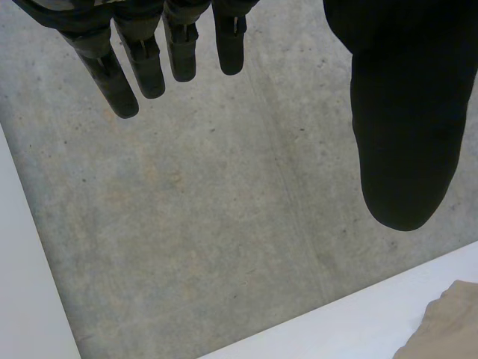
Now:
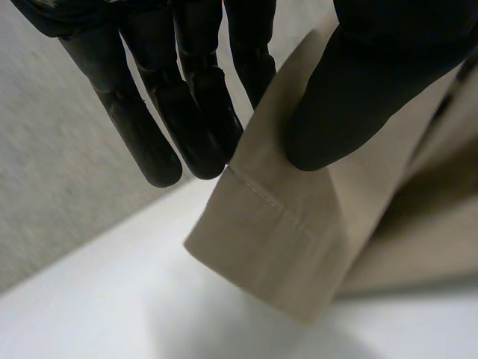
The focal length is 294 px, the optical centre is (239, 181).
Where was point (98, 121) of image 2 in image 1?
[265, 247]
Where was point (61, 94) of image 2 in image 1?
[245, 226]
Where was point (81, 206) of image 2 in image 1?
[240, 310]
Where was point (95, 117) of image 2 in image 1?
[264, 244]
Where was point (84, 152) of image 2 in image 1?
[251, 269]
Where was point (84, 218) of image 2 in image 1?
[241, 319]
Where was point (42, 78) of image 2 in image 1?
[235, 215]
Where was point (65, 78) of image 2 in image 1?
[249, 215]
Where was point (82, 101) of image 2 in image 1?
[257, 232]
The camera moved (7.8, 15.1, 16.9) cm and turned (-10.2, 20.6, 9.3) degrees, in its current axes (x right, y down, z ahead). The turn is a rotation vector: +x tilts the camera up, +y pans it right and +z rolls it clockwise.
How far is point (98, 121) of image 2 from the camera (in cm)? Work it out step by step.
Match in image 1: (265, 247)
Lens distortion: small
Corrected for the turn = (265, 247) rotated by (10.2, -20.6, -9.3) degrees = (164, 198)
Parallax in y = 198 − 121 = 77 px
Pixels from centre = 198 − 181 = 17 px
Depth = (focal length × move down − pixels from centre × move ahead) ÷ parallax = (294 × 15.1 − 17 × 16.9) ÷ 77 = (4439.4 − 287.3) ÷ 77 = 4152.1 ÷ 77 = 53.9 cm
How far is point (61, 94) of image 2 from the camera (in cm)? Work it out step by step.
Match in image 1: (245, 226)
Lens distortion: small
Corrected for the turn = (245, 226) rotated by (10.2, -20.6, -9.3) degrees = (139, 181)
Parallax in y = 181 − 94 = 87 px
Pixels from centre = 181 − 181 = 0 px
Depth = (focal length × move down − pixels from centre × move ahead) ÷ parallax = (294 × 15.1 − 0 × 16.9) ÷ 87 = (4439.4 − 0) ÷ 87 = 4439.4 ÷ 87 = 51.0 cm
